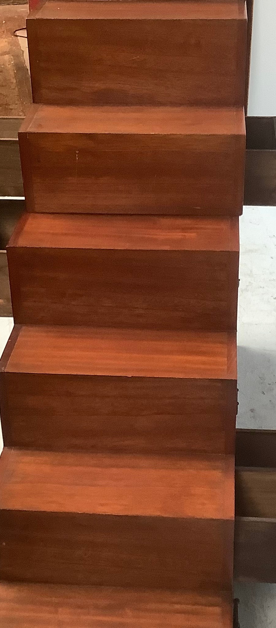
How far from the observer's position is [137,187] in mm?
1563

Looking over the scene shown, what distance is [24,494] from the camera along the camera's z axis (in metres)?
1.50

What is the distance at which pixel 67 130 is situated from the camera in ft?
4.94

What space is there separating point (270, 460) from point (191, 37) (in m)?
0.94

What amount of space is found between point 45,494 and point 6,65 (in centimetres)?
387

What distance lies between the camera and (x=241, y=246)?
3.11m

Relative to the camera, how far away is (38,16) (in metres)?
1.51

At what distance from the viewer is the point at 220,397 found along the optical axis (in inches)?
58.3

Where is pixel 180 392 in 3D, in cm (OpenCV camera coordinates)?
(7, 13, 148)

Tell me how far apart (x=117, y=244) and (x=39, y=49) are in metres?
0.38

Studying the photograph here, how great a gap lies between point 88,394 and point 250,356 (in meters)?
1.11

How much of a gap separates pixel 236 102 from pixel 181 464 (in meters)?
0.67

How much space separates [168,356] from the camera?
59.9 inches

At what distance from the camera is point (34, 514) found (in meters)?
1.47

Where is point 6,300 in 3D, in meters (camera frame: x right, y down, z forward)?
(-0.25, -0.03, 1.67)

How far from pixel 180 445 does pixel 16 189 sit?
63 centimetres

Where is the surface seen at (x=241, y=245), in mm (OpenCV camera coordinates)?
(376, -250, 3128)

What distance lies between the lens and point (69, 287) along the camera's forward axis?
1.56 metres
